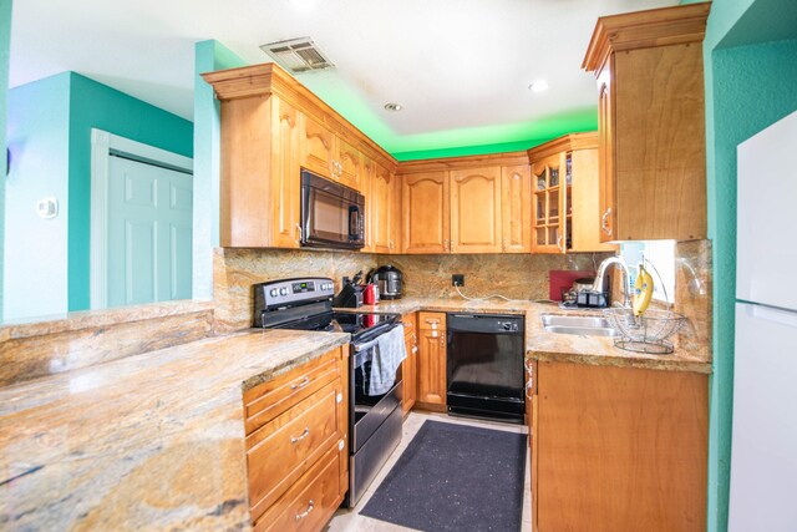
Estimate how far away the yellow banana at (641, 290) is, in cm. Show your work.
Endpoints: (643, 265), (635, 316)
True span ≈ 20.7 cm
Span in the image = √((643 - 635)² + (316 - 265)²) = 52 px
Focal length ≈ 360 px
Distance = focal length × true span / span in the image = 360 × 20.7 / 52 = 143.3 cm
